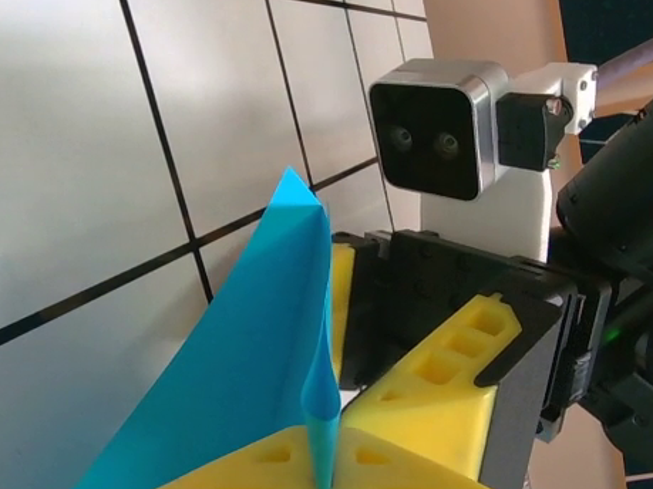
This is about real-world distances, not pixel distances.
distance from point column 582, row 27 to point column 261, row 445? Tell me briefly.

Looks like 59.0 cm.

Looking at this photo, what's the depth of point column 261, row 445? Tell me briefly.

About 8.1 cm from the camera.

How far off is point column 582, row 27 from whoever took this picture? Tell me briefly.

The camera is 55.3 cm from point column 582, row 27.

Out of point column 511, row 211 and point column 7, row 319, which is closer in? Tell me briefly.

Point column 7, row 319 is in front.

